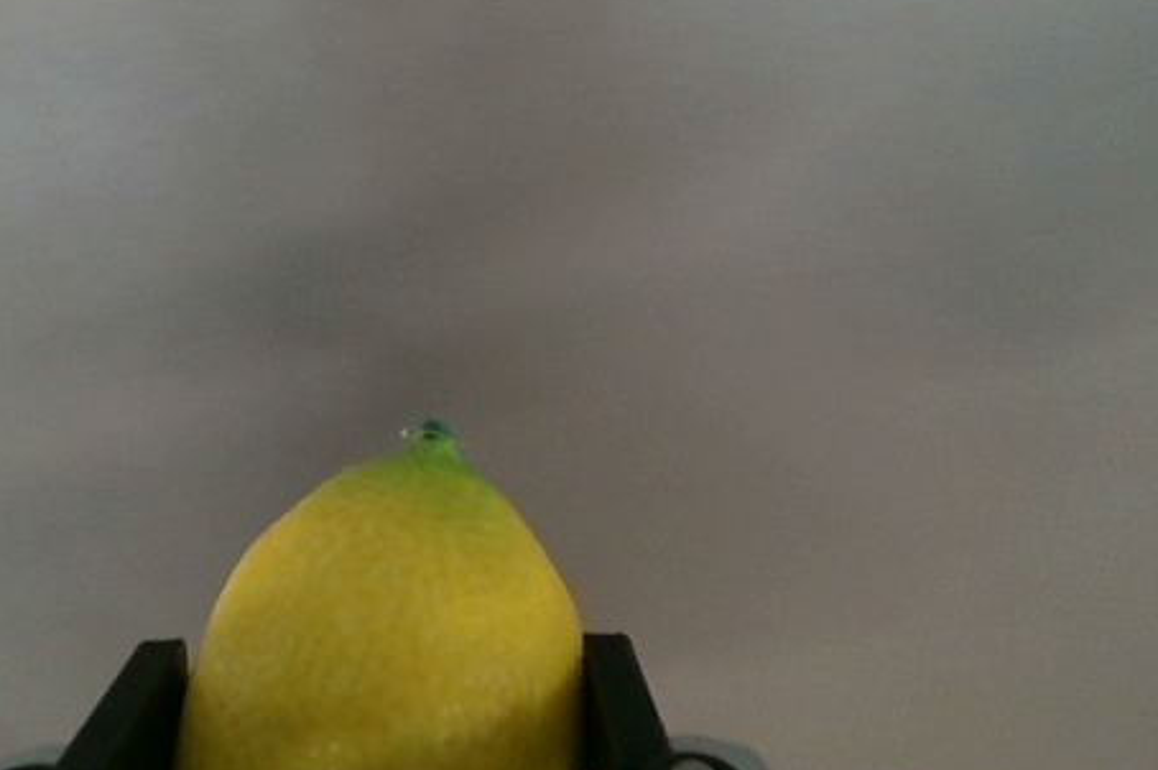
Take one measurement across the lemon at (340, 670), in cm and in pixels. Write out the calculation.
True span: about 5.5 cm
Edges: (195, 670), (580, 670)
Span in the image = 580 - 195 = 385 px
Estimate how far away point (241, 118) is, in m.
0.304
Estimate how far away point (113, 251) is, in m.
0.330
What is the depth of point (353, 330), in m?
0.325
